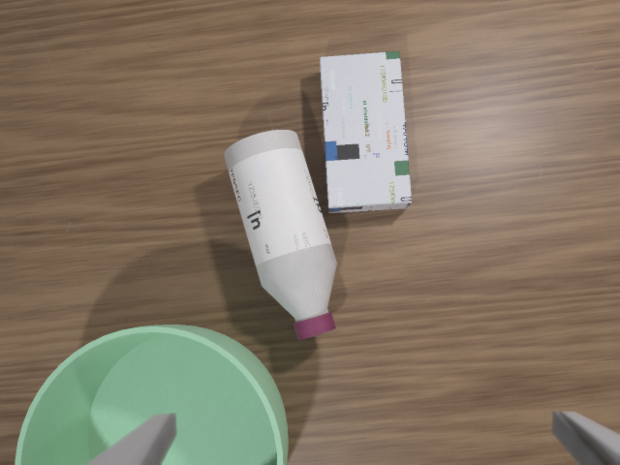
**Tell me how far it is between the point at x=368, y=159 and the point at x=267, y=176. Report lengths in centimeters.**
8.4 centimetres.

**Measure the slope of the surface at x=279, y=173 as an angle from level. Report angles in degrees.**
17 degrees.

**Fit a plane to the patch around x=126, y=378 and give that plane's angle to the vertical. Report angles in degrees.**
90 degrees.

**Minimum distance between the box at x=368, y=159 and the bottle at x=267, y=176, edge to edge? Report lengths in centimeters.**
0.7 centimetres.

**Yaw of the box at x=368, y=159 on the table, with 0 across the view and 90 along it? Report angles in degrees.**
87 degrees.

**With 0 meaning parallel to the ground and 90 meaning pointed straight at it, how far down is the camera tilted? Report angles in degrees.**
82 degrees.

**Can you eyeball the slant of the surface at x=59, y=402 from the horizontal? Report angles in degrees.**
88 degrees.

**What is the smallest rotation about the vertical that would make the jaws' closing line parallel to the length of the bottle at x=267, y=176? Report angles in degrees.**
74 degrees.

